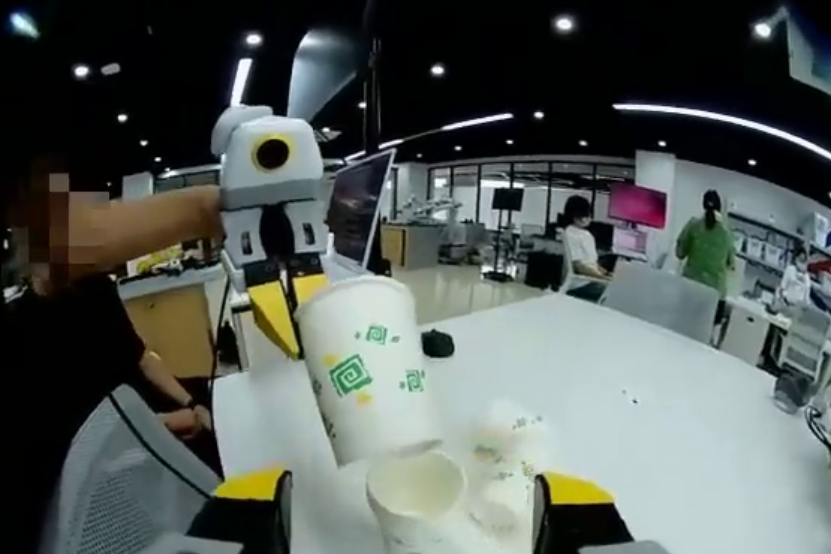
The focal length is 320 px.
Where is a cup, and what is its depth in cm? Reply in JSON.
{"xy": [357, 324], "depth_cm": 14.1}
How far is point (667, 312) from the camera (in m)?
0.804
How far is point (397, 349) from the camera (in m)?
0.142
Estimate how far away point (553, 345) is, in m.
0.676
